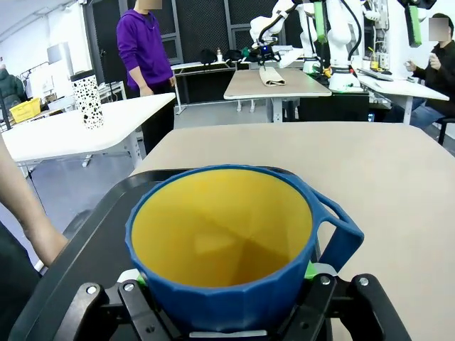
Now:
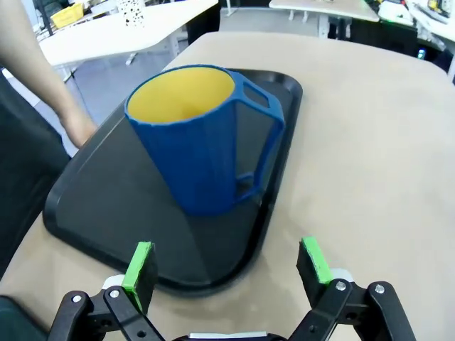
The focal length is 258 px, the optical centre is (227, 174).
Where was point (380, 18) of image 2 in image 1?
[332, 92]
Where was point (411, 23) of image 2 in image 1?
[361, 90]
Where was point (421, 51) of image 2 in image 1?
[370, 115]
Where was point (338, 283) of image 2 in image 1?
on the gripper
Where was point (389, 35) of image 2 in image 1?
[342, 106]
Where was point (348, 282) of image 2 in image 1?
on the gripper
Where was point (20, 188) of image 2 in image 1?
out of view
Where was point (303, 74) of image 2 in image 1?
[290, 163]
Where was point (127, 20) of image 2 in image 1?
[85, 116]
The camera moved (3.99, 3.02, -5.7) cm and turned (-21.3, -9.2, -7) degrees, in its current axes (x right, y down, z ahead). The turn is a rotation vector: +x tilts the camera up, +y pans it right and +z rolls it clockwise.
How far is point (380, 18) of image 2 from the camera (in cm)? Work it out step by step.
Match in image 1: (332, 92)
Lens distortion: too large to triangulate
Depth by eye ~ 103.3 cm
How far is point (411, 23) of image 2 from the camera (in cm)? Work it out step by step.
Match in image 1: (361, 90)
Lens distortion: too large to triangulate
Depth by eye ~ 98.8 cm
